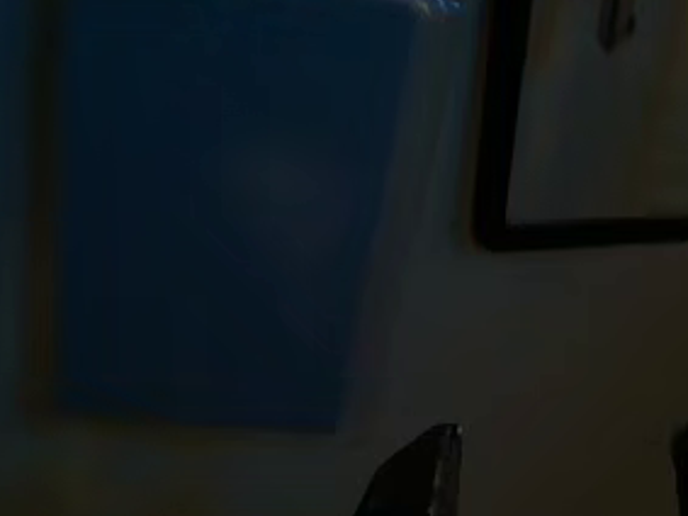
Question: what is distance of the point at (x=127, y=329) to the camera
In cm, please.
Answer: The point at (x=127, y=329) sits about 16.6 cm away.

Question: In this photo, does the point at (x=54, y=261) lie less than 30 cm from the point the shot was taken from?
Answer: Yes.

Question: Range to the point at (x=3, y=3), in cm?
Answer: It's about 14.7 cm away.

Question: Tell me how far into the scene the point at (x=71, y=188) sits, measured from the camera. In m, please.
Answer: Approximately 0.154 m.

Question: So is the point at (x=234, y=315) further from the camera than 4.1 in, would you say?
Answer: Yes.

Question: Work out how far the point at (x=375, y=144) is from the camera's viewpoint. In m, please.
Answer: Looks like 0.157 m.

